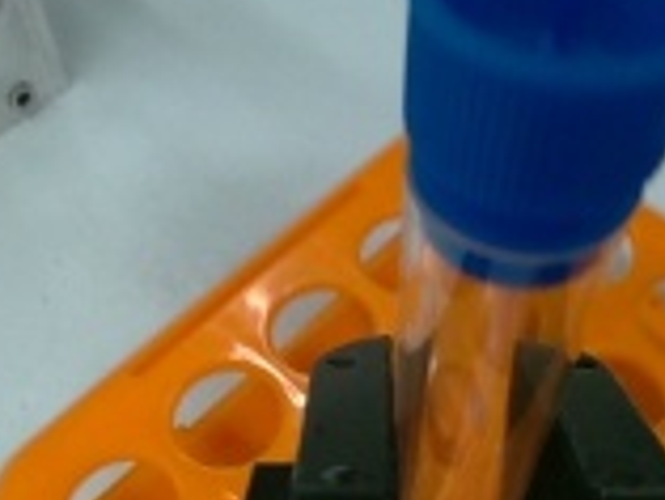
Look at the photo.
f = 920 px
Depth reading at the surface at (298, 243) (centimeters)? Roughly is fine. -> The distance from the camera to the surface at (298, 243) comes out to 17 centimeters.
What's the distance to the surface at (205, 455) from the camera position (centimeters)? Roughly is fine. -> In camera coordinates, the surface at (205, 455) has a depth of 15 centimeters.
How far away does the surface at (52, 133) sit from the point where this was shot (centimeters)? Roughly is fine. -> Relative to the camera, the surface at (52, 133) sits at a depth of 26 centimeters.
checking depth order, the surface at (268, 86) or the surface at (442, 69) nearer the camera? -> Of the surface at (442, 69) and the surface at (268, 86), the one nearer the lens is the surface at (442, 69).
Roughly how far is the surface at (205, 455) from the surface at (27, 150) in the actual scene (centimeters)? Roughly is fine. -> A straight line from the surface at (205, 455) to the surface at (27, 150) would be 14 centimeters long.
What's the distance from my viewpoint to the surface at (27, 150) (centimeters)? Roughly is fine. -> From where the picture was taken, the surface at (27, 150) is about 25 centimeters away.
Camera distance of the surface at (201, 23) (centimeters)? Roughly is fine. -> The distance from the camera to the surface at (201, 23) is 28 centimeters.
